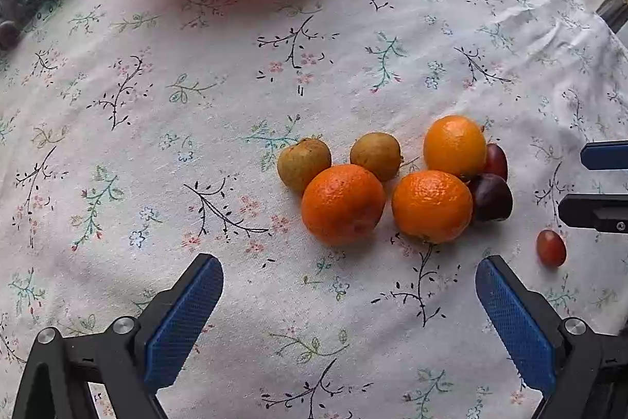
Question: Is the orange located at column 342, row 202 more than 2.7 inches in width? True or false?
Answer: false

Question: The cloth located at column 145, row 112 or the orange located at column 342, row 202, farther from camera?
Answer: the cloth

